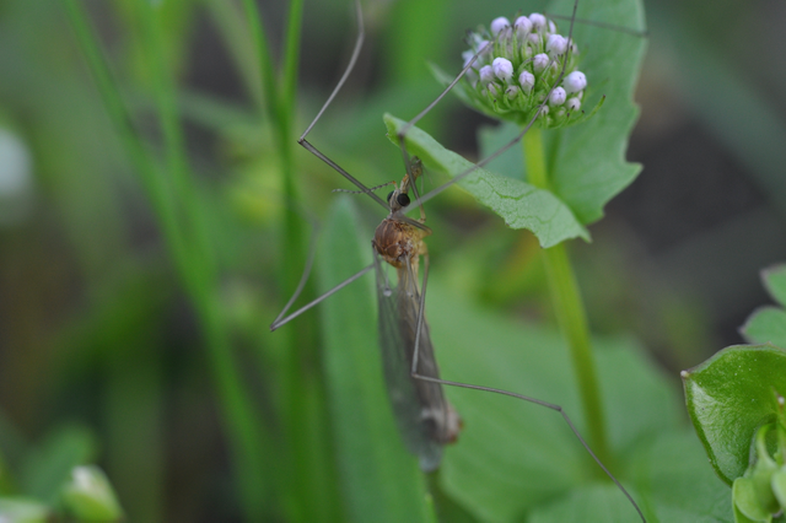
Estimate, in the real 3D scene, the distance from the flower cluster at (525, 71) to the crane fly at (410, 332).
A) 0.012 m
B) 0.024 m
C) 0.096 m
D) 0.048 m
B) 0.024 m
Report the depth value at pixel (355, 367).
A) 0.547 m
B) 0.075 m
C) 0.282 m
D) 0.146 m
B) 0.075 m
Give the depth of the crane fly at (410, 332) relative to the camera.
A) 0.075 m
B) 0.150 m
A) 0.075 m
What is the true 3D distance from pixel (355, 367) to the green leaf at (495, 190)?
A) 0.023 m
B) 0.043 m
A) 0.023 m
what is distance of the green leaf at (495, 190) to the camera
A) 0.113 m
B) 0.421 m
C) 0.218 m
D) 0.058 m
D) 0.058 m
